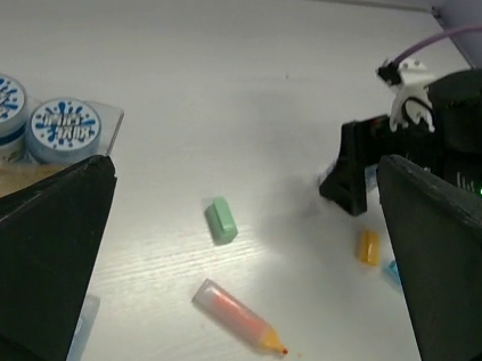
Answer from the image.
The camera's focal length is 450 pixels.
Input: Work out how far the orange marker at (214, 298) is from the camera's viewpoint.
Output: 42.3 cm
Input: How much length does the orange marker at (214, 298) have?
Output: 10.1 cm
